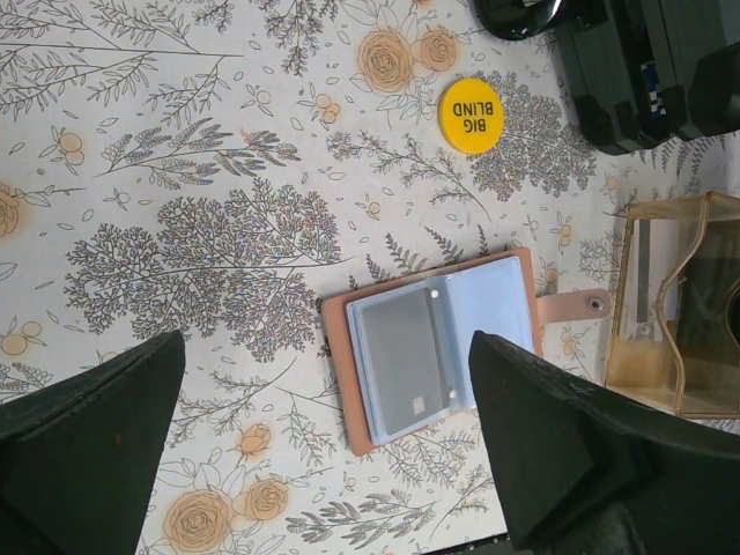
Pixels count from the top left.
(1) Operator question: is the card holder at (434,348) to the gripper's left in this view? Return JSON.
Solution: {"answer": false}
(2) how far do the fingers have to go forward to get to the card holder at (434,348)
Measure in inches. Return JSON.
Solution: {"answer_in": 3.8}
